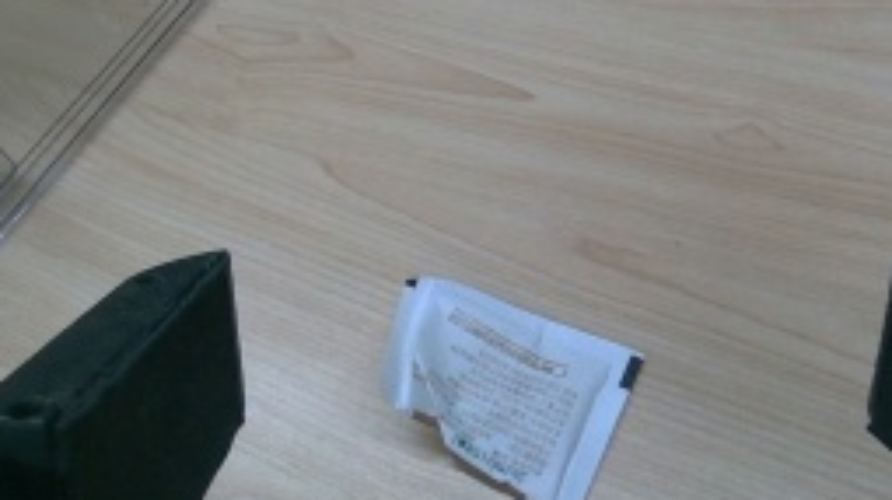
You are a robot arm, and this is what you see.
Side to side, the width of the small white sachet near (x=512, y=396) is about 6.2 cm.
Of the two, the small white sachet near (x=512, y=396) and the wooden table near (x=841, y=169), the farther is the wooden table.
